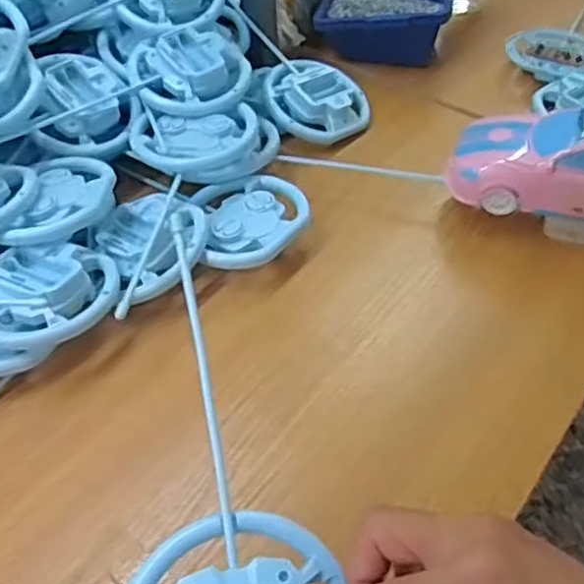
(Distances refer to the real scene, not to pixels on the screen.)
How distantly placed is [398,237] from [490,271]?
79mm

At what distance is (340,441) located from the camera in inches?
17.90

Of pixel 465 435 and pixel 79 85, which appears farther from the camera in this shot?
pixel 79 85

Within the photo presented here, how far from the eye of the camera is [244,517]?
0.328 metres

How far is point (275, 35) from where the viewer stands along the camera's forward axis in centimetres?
70.3

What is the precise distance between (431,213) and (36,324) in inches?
12.55

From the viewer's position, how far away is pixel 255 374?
491 mm

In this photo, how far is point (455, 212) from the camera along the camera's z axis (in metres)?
0.580

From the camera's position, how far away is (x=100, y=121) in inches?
23.24

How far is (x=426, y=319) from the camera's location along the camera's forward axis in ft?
1.693

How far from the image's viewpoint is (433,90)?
0.714 metres

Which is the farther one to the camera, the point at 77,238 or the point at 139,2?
the point at 139,2

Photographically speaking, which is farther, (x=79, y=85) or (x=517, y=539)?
(x=79, y=85)

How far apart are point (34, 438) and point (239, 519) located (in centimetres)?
20.4

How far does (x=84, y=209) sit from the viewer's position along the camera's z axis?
0.522 m

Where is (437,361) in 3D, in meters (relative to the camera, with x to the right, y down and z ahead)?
(0.103, 0.048, 0.492)

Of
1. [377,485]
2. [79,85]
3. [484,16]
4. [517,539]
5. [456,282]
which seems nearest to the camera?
[517,539]

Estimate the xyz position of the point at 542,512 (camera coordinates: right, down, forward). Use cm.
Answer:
(42.1, 37.0, 117.5)

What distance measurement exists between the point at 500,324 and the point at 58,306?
0.313 metres

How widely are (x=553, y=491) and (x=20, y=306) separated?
101.1 cm

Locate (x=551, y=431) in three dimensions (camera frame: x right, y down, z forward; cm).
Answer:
(16.6, 8.9, 44.5)

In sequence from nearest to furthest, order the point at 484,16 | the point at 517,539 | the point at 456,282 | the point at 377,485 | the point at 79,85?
the point at 517,539 < the point at 377,485 < the point at 456,282 < the point at 79,85 < the point at 484,16

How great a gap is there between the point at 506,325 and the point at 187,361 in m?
0.234
